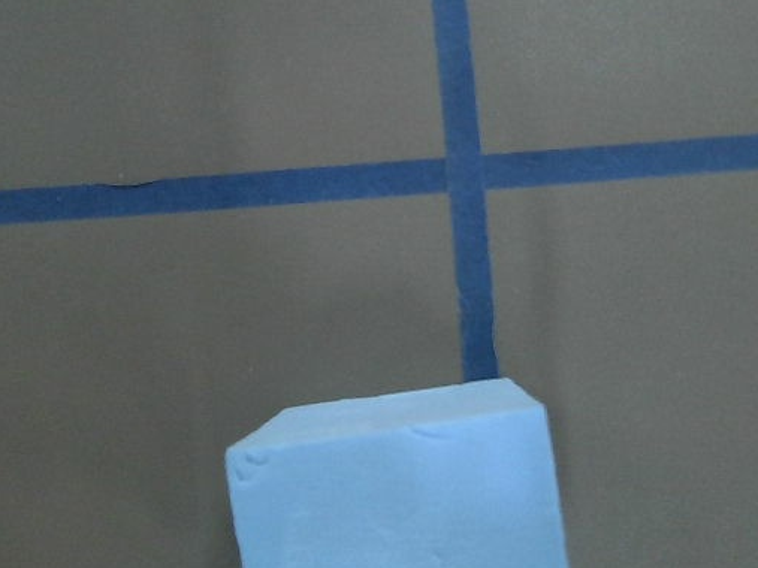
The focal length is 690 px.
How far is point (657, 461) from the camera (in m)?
0.19
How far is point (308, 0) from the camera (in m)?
0.20
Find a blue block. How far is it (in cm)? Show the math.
Pixel: (401, 501)
Edge pixels: (237, 533), (557, 490)
Apparent span = √((557 − 237)² + (533 − 490)²) = 323 px
Real span ≈ 6.0 cm
Distance = focal length × real span ÷ apparent span = 690 × 6.0 ÷ 323 = 12.8 cm
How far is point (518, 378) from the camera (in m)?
0.19
